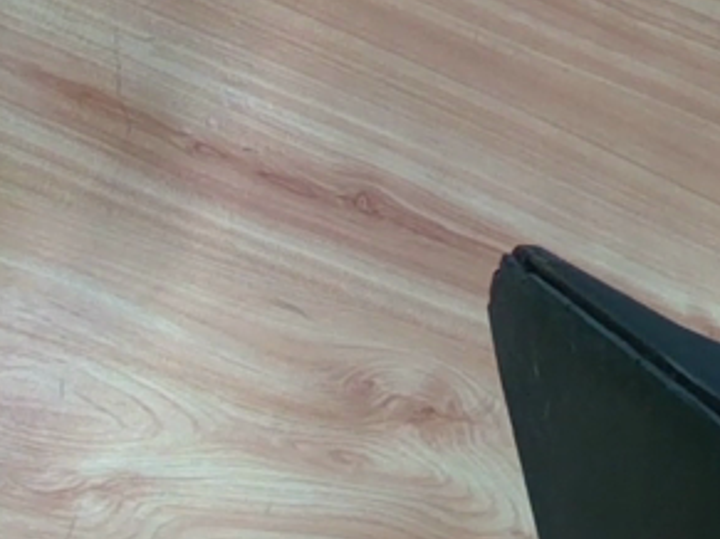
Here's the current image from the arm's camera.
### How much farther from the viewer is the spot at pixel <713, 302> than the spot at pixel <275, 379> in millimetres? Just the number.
60

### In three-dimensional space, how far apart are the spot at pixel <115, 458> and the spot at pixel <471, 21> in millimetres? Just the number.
167

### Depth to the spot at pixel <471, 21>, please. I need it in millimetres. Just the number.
325

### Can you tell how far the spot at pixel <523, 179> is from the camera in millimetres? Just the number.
343

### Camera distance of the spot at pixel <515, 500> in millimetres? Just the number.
368

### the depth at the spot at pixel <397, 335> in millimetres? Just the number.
337

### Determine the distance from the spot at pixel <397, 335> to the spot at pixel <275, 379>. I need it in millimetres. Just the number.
40

